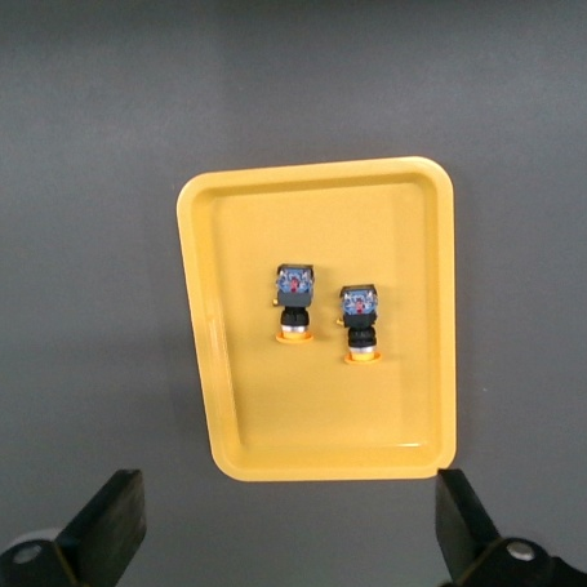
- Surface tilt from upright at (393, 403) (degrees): 90
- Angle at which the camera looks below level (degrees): 75
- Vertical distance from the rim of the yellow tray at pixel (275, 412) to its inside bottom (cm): 2.8
